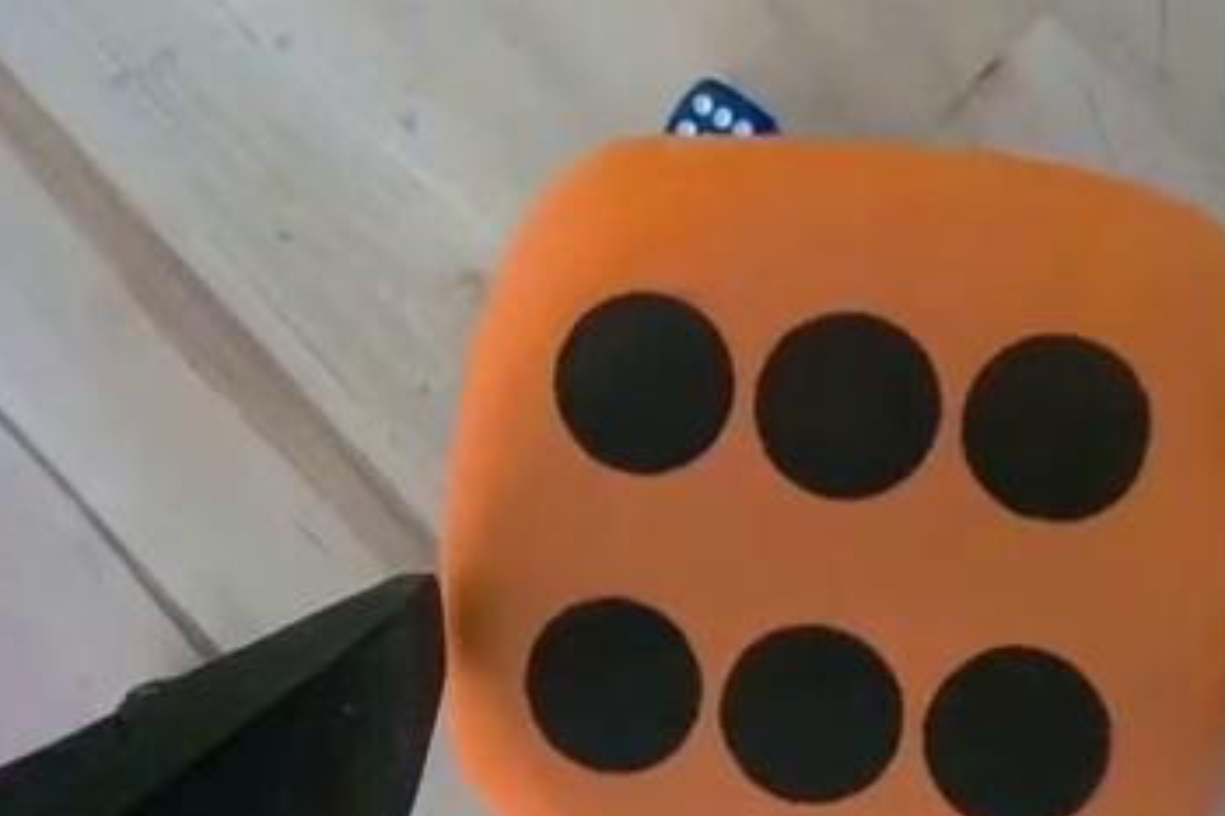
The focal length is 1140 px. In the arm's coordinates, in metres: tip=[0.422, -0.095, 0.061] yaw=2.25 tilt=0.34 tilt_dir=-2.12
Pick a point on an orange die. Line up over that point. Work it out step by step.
Orange die: pixel (848, 548)
Going straight down, the gripper lands at: (856, 615)
Gap right in the picture ≈ 0.000 m
Gap up in the picture ≈ 0.008 m
Picture right, in the arm's axes = (cos(yaw), sin(yaw)) = (cos(2.25), sin(2.25)) = (-0.628, 0.778)
Picture up, in the arm's axes = (-sin(yaw), cos(yaw)) = (-0.778, -0.628)
Move = gap right × picture right + gap up × picture up = 0.000 × (-0.628, 0.778) + 0.008 × (-0.778, -0.628) = (-0.006, -0.005) m
Goal = tip + move = (0.422, -0.095) + (-0.006, -0.005) = (0.416, -0.100) m
Distance to move = √((-0.006)² + (-0.005)²) = 0.008 m
Already lined up (within 0.02 m)? 0.008 < 0.02, so yes
